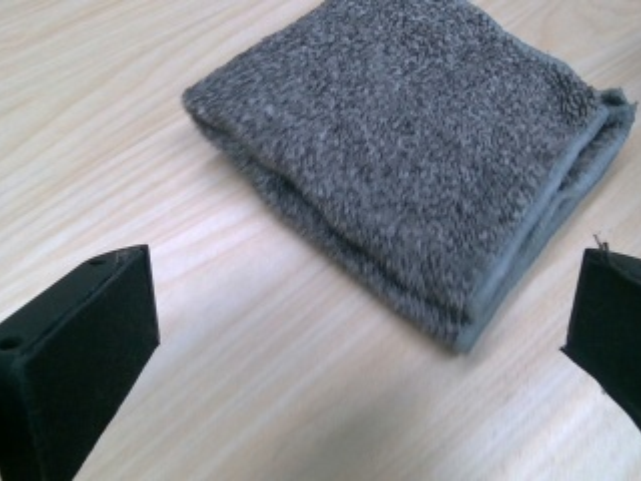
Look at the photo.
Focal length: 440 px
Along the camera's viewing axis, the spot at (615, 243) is 17.5 cm out.
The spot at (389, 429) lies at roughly 14.4 cm from the camera.
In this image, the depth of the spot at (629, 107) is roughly 18.8 cm.
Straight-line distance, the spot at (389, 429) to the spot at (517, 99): 14.3 cm.
